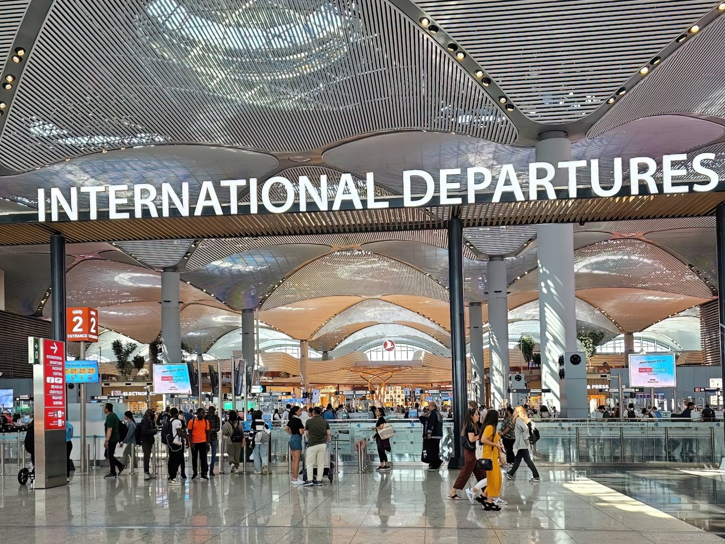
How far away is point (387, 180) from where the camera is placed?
27.1m

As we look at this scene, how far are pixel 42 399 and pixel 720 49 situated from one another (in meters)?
15.0

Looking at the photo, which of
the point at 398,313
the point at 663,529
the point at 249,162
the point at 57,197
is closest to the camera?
the point at 663,529

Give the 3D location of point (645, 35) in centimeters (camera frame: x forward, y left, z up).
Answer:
(1637, -554, 463)

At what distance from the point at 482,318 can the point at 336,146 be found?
78.2 ft

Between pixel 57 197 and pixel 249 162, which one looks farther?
pixel 249 162

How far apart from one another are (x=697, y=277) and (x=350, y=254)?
55.7ft

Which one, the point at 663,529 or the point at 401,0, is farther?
the point at 401,0

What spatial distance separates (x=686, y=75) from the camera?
18.4 m

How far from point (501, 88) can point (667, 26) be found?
3.56 meters

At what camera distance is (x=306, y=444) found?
588 inches

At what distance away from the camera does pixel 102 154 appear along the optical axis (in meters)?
24.3

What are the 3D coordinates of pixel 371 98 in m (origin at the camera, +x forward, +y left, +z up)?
(19.72, -0.22, 4.10)

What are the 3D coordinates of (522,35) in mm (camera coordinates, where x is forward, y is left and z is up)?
(16481, -3155, 4670)

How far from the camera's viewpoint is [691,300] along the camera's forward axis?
48258 mm

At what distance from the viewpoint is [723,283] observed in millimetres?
15133

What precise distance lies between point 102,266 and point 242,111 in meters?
20.9

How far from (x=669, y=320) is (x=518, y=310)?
16.3 meters

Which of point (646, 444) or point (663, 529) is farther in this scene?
point (646, 444)

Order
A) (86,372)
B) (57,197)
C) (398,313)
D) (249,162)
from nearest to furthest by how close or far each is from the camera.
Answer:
(57,197) < (86,372) < (249,162) < (398,313)

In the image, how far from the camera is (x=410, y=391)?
5481cm

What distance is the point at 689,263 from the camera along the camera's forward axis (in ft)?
126

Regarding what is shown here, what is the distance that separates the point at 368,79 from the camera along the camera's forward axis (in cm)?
1881
